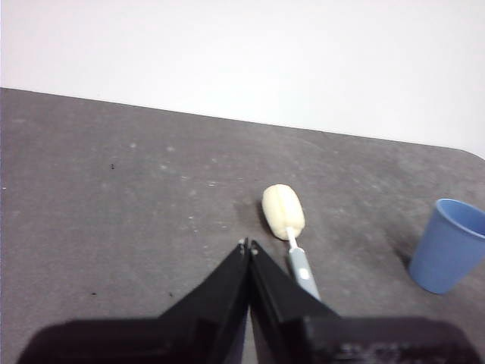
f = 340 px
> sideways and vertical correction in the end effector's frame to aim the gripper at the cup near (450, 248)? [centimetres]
Move the gripper 24.2 cm right and 14.7 cm down.
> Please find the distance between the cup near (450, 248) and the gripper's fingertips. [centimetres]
About 37.5 cm.
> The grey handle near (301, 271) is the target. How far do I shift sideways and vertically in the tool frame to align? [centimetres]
It's 6.3 cm right and 16.6 cm down.
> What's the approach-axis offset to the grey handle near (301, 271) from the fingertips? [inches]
Still 8.9 in.
